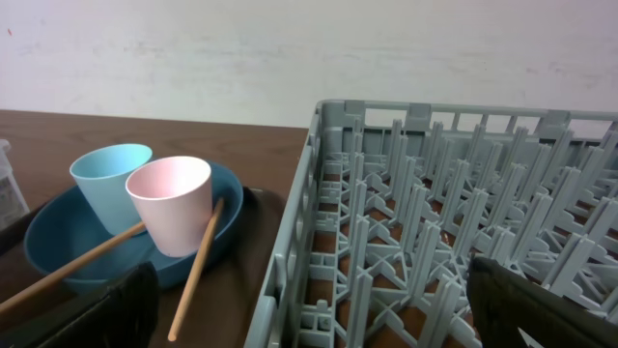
> What's the distance from my viewpoint to the point at (355, 267)? (Unit: inches)
In camera coordinates, the point at (355, 267) has a depth of 10.5 inches.
> Estimate depth: the point at (315, 136). (Unit: inches)
From where the picture was taken, the point at (315, 136) is about 14.4 inches away.
> What's the camera's distance to the point at (543, 159)? (Unit: inches)
The distance from the camera to the point at (543, 159) is 15.7 inches.
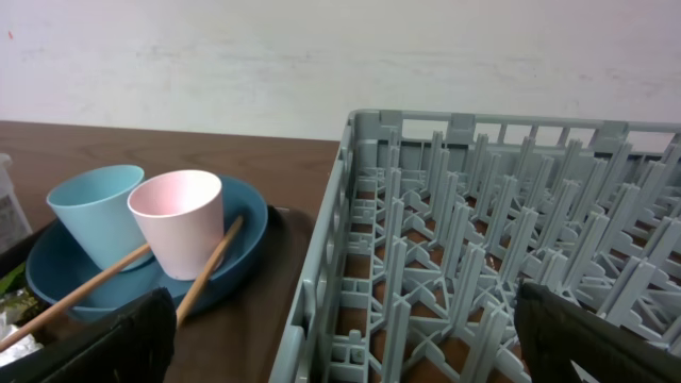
> What's the distance from my viewpoint to the point at (581, 107)? (Unit: inches)
In camera coordinates, the point at (581, 107) has a depth of 21.4 inches.
> Estimate depth: the point at (116, 156). (Unit: inches)
From where the picture was taken, the point at (116, 156) is about 22.2 inches away.
> What's the camera's distance to the point at (411, 206)? (Unit: inches)
The distance from the camera to the point at (411, 206) is 17.0 inches.
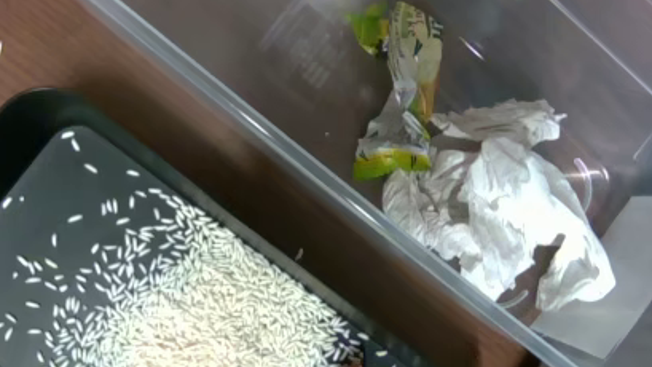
> What's the distance from my viewpoint to the point at (329, 264)? (Unit: inches)
In camera coordinates, the point at (329, 264) has a depth of 10.8 inches.
> Estimate depth: the point at (440, 345). (Unit: inches)
From where the picture was taken, the point at (440, 345) is about 11.1 inches away.
> What's the camera's distance to the point at (479, 96)? (Unit: inches)
The distance from the camera to the point at (479, 96) is 11.5 inches.
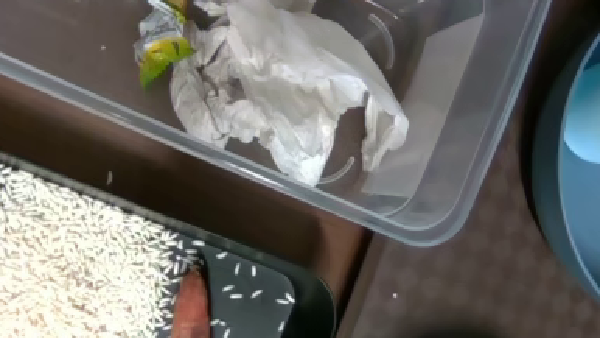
> What's the distance from my viewpoint to the point at (288, 98)? (Unit: inches)
In camera coordinates, the point at (288, 98) has a depth of 8.9 inches.
> Estimate depth: the point at (437, 69). (Unit: inches)
From where the picture was taken, the point at (437, 69) is about 10.0 inches away.
> What's the camera's distance to the point at (451, 134)? (Unit: inches)
The distance from the camera to the point at (451, 134) is 8.6 inches.
